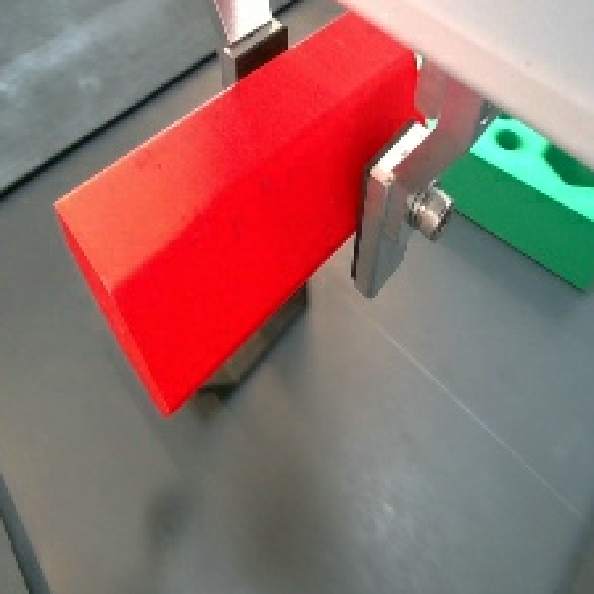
I need the actual distance from the point at column 352, row 141 to the point located at column 555, row 194, not the on-screen one. Round it. Answer in a sentence.
=> The segment joining the point at column 352, row 141 and the point located at column 555, row 194 has a length of 24 centimetres.
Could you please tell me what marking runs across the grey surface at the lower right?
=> A thin, pale straight line
Depth estimate for the point at column 563, row 283, please. Round it. Answer in a sentence.
=> From the viewpoint of this photo, the point at column 563, row 283 is 33 centimetres away.
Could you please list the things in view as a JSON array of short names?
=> ["red block", "green block with holes", "metal gripper fingers", "screw", "grey surface"]
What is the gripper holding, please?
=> A red block
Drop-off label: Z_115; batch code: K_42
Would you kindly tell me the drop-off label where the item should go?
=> Z_115
